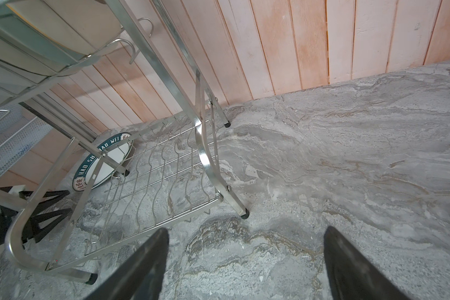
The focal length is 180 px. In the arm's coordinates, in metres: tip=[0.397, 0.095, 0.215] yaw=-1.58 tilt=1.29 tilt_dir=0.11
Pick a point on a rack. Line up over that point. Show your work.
Rack: pixel (167, 184)
Spot straight below the gripper: (307, 298)
Gap right in the picture ≈ -0.285 m
Gap up in the picture ≈ 0.204 m
Picture right, in the arm's axes = (cos(yaw), sin(yaw)) = (cos(-1.58), sin(-1.58)) = (-0.009, -1.000)
Picture up, in the arm's axes = (-sin(yaw), cos(yaw)) = (1.000, -0.009)
Move = gap right × picture right + gap up × picture up = -0.285 × (-0.009, -1.000) + 0.204 × (1.000, -0.009) = (0.207, 0.283) m
New position = tip + move = (0.397, 0.095) + (0.207, 0.283) = (0.604, 0.378) m
Length of the move = √(0.207² + 0.283²) = 0.351 m
Lined up already (within 0.02 m)? 0.351 ≥ 0.02, so no
